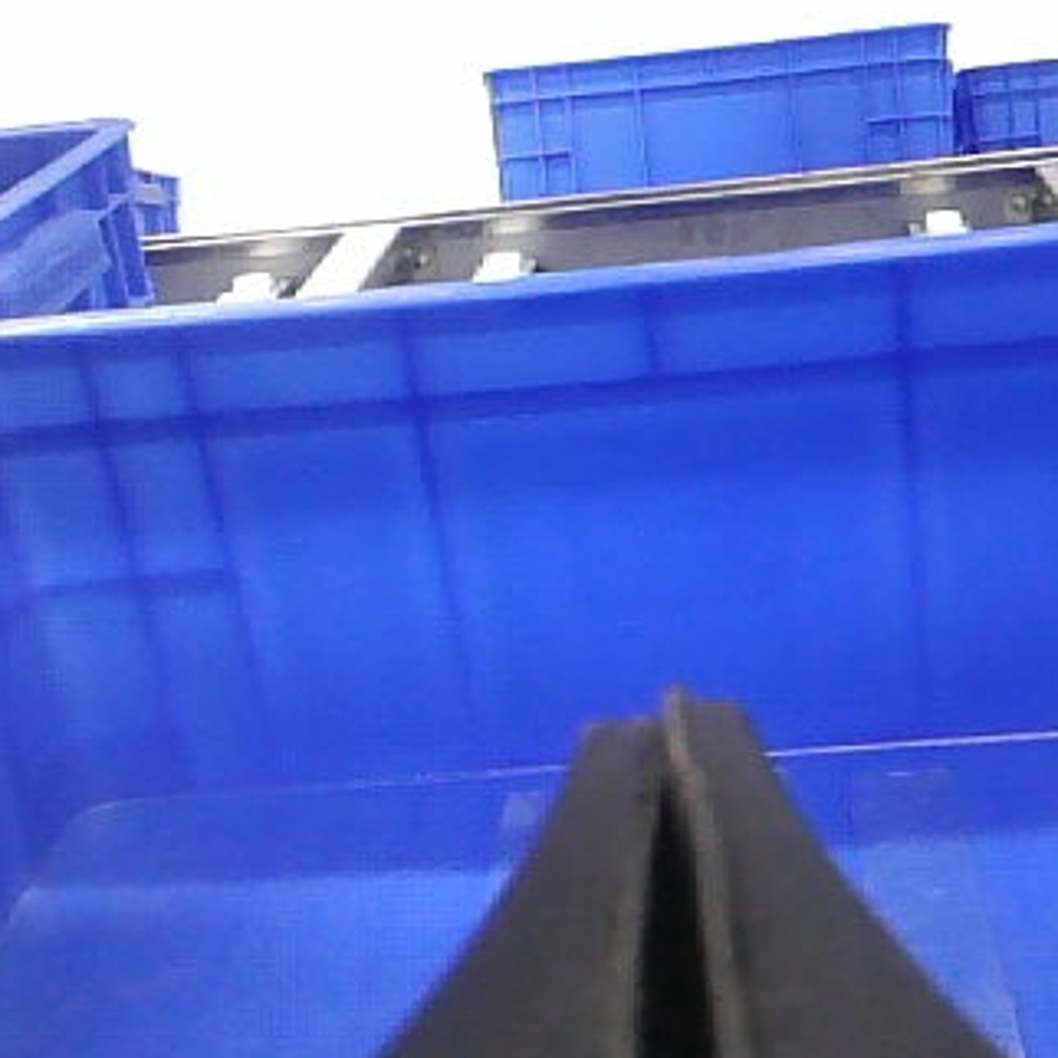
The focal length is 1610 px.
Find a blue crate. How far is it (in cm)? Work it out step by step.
Location: (852, 100)
Opposite edges: (496, 137), (947, 89)
Size in pixels = sqrt((947 - 496)^2 + (137 - 89)^2) = 454 px
True size ≈ 41.3 cm
Distance from the camera = focal length * true size / size in pixels = 1610 * 41.3 / 454 = 146.5 cm
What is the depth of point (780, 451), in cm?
46.0
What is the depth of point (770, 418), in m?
0.46
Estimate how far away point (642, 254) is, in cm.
113.2
